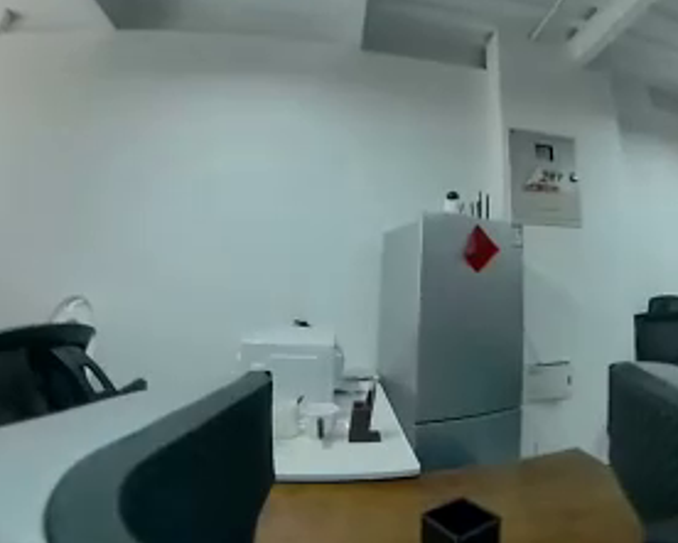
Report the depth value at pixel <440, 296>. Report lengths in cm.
144.9 cm
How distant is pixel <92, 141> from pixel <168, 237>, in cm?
82.0 cm
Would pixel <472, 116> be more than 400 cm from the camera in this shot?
no
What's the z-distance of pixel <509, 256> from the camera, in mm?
1508 mm
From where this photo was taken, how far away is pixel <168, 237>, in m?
2.069 m
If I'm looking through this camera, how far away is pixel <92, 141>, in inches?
82.8 in
